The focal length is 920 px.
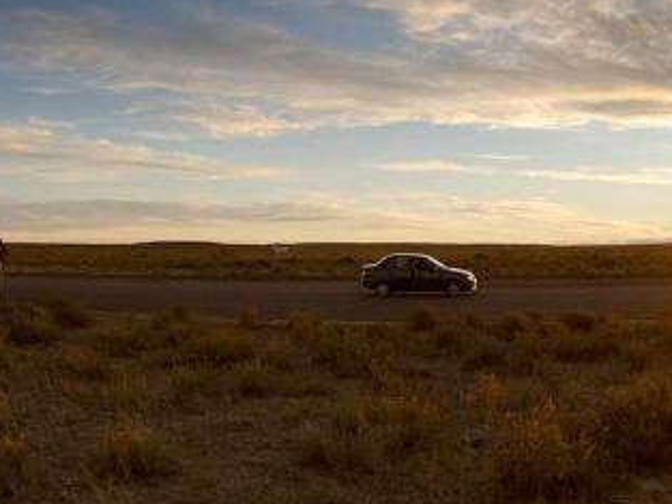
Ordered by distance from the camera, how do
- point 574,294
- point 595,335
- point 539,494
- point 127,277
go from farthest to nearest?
1. point 127,277
2. point 574,294
3. point 595,335
4. point 539,494

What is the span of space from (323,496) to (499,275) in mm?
45008

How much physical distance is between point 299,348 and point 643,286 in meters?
26.6

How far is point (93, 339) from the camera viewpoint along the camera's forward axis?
17721 mm

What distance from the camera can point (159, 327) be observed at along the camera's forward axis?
18.9 m

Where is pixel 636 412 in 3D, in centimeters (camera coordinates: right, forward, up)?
(291, 918, -156)

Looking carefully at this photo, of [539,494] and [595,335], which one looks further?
[595,335]

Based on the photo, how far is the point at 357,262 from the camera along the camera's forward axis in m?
71.1

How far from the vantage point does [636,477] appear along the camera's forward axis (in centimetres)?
844

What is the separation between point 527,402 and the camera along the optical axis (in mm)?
11735

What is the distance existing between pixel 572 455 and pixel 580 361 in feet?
24.8

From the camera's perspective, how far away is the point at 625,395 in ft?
31.8

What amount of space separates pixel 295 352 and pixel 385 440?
6.67m

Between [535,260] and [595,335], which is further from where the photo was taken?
[535,260]

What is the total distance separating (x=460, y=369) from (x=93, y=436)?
6751 mm

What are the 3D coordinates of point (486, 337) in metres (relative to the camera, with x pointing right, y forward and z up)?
(2.87, 17.95, -1.65)

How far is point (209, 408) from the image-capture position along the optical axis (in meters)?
11.6

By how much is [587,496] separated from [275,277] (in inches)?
1693

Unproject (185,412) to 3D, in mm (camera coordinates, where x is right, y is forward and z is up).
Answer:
(-1854, 11382, -1975)

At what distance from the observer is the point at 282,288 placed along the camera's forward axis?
40.6 meters

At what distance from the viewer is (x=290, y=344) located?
17379 mm

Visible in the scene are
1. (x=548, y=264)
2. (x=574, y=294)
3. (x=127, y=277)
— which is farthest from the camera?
(x=548, y=264)

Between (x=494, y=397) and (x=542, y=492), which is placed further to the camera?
(x=494, y=397)
